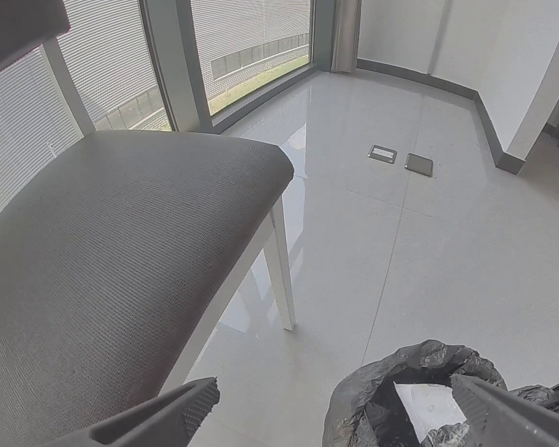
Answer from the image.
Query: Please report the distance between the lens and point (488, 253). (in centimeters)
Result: 66.1 centimeters
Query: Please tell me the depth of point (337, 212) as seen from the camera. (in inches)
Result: 32.5 inches
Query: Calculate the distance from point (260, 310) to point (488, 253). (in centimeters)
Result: 75.8 centimeters
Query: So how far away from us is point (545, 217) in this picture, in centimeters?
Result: 75.4 centimeters
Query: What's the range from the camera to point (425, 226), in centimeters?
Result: 76.3 centimeters
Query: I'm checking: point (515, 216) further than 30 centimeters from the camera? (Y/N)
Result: Y
